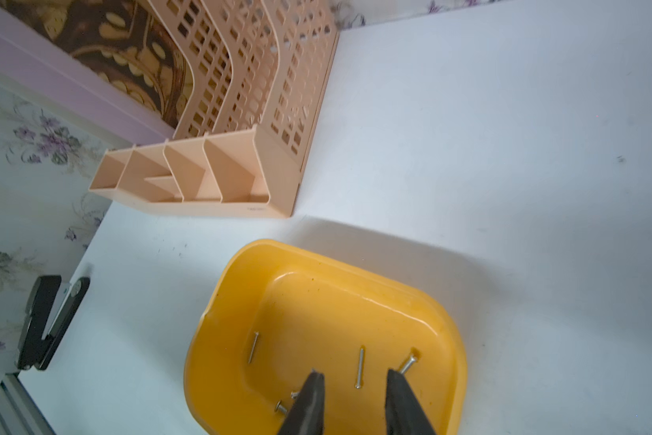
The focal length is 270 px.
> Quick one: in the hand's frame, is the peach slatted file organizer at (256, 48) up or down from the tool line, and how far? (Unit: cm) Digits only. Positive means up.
14.4
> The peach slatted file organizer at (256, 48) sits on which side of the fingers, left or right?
left
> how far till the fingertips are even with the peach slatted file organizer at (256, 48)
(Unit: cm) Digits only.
40.2
